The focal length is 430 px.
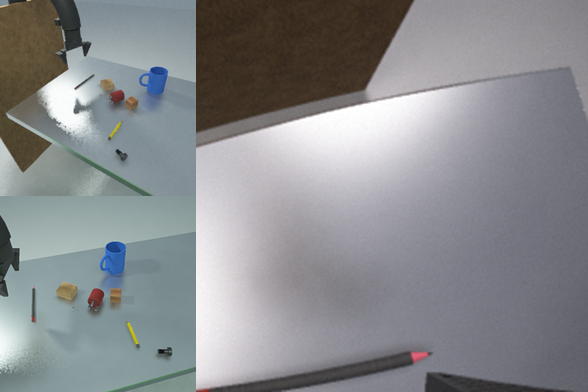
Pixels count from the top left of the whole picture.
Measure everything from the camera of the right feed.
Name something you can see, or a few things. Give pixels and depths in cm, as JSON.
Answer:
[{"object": "pen", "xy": [303, 379], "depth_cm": 21.8}]

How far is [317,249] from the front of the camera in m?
0.233

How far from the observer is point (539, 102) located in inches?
10.85

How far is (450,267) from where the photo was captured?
0.251 m

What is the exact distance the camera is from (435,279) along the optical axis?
248 mm

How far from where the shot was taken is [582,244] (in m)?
0.276

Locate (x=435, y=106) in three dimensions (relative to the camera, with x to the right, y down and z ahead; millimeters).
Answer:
(27, -54, 257)

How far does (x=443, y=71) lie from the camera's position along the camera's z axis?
3.065 feet

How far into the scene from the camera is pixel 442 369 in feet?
0.806

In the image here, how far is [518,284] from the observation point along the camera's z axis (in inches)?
10.29

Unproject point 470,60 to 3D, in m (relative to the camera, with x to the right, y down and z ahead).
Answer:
(0.188, -0.308, 0.953)
